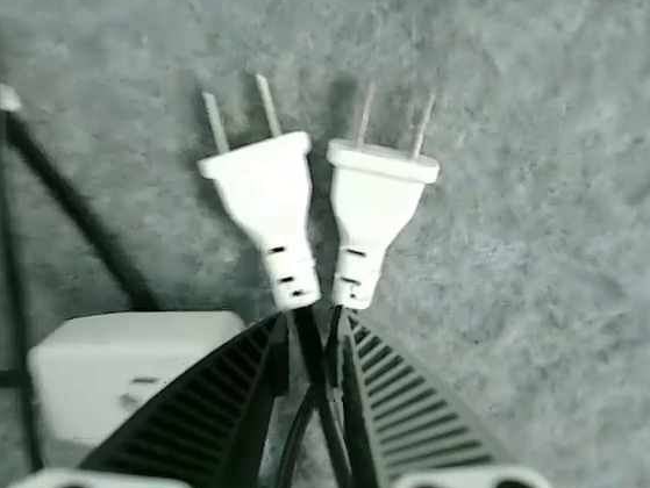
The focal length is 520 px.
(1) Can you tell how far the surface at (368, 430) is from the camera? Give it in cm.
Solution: ~8.8 centimetres
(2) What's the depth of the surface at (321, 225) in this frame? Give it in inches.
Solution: ~5.1 inches
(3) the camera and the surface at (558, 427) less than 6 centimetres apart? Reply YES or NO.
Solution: NO
